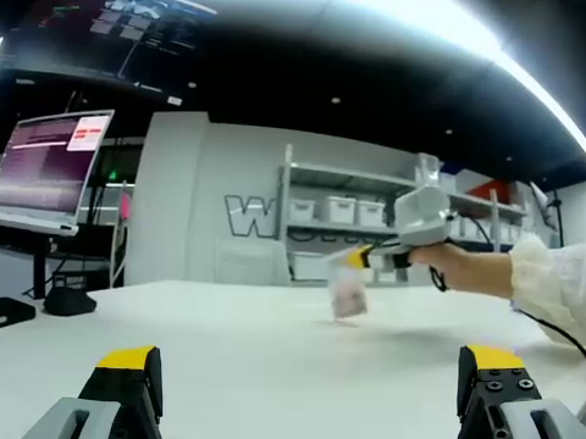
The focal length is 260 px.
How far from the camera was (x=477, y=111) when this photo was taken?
8.701 ft

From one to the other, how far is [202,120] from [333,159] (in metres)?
1.820

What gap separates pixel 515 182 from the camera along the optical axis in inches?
155.15

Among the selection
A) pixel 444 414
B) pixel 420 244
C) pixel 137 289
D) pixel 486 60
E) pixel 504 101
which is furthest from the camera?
pixel 504 101

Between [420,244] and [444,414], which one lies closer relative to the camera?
[444,414]

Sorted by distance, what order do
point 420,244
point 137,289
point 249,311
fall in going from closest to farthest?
point 420,244
point 249,311
point 137,289

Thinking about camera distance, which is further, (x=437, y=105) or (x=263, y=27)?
(x=437, y=105)

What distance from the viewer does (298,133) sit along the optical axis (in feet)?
11.248

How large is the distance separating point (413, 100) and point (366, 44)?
1.067 metres

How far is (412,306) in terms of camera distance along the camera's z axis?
624mm

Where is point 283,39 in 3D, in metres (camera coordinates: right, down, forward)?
(-0.122, -1.830, 2.161)

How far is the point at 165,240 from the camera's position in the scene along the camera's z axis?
2536 millimetres

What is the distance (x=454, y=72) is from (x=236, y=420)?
3321mm

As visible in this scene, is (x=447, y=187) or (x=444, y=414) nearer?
(x=444, y=414)

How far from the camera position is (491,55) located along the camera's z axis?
165.5cm

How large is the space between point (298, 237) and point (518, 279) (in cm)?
290.2

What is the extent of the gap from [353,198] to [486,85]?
2.348 metres

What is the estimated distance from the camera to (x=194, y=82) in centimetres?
266.0

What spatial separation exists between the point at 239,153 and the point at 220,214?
2.701 feet

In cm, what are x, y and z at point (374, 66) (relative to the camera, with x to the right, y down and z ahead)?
(85.8, -171.0, 239.5)

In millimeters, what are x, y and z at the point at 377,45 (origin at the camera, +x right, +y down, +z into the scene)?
(823, -1799, 2103)

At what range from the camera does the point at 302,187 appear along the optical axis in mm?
3126

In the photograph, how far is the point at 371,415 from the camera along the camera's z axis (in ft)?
0.425
